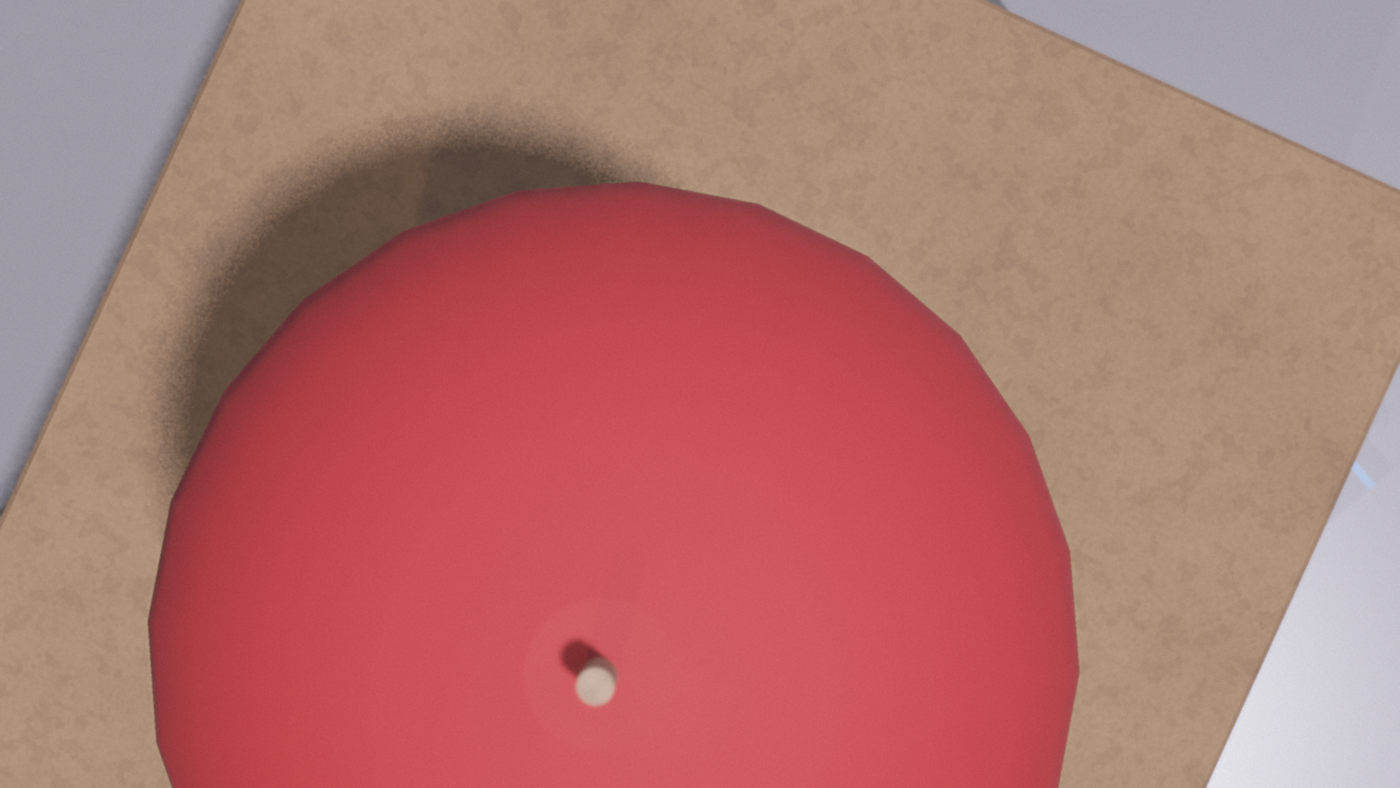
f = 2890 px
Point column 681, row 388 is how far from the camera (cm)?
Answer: Point column 681, row 388 lies at roughly 21.0 cm from the camera.
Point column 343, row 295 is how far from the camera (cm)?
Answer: Point column 343, row 295 lies at roughly 22.5 cm from the camera.
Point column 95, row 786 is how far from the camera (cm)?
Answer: Point column 95, row 786 lies at roughly 38.4 cm from the camera.
